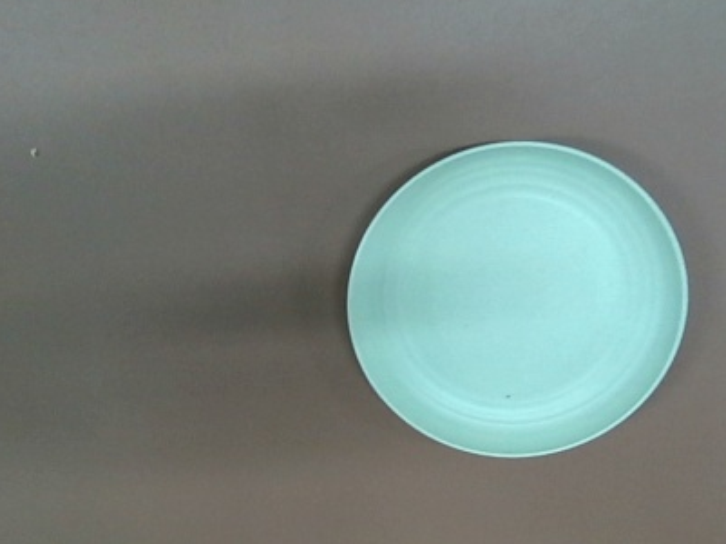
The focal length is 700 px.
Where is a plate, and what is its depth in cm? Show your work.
Location: (518, 294)
Opposite edges: (348, 299), (687, 299)
Span in pixels = 687 - 348 = 339 px
Physical span ≈ 22.6 cm
Depth = focal length * physical span / span in pixels = 700 * 22.6 / 339 = 46.7 cm
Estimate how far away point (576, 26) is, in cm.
40.9
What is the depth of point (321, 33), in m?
0.414
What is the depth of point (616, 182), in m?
0.436
